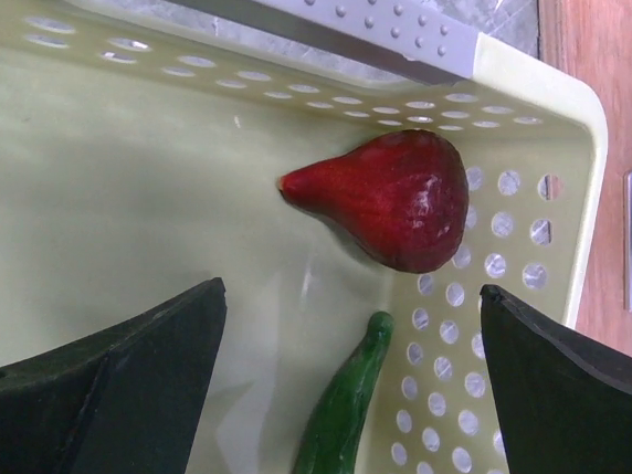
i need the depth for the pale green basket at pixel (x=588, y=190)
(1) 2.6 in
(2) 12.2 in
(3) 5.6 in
(3) 5.6 in
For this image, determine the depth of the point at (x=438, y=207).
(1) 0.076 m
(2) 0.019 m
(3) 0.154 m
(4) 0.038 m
(3) 0.154 m
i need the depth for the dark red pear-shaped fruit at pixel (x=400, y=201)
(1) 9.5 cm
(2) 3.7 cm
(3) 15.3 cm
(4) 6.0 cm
(3) 15.3 cm
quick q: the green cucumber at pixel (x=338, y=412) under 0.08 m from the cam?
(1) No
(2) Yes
(1) No
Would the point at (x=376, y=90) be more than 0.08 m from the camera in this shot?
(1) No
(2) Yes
(2) Yes
